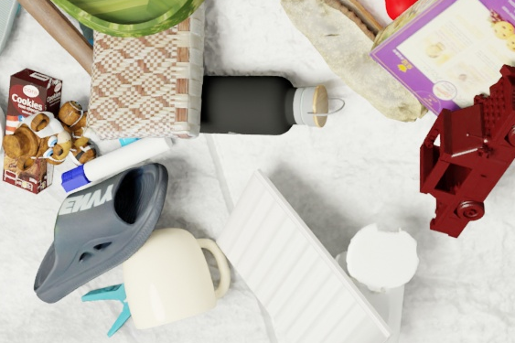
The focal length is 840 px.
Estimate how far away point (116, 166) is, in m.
0.938
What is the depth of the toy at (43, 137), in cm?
94.5
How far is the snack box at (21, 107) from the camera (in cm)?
100.1
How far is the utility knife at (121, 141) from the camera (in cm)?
94.5
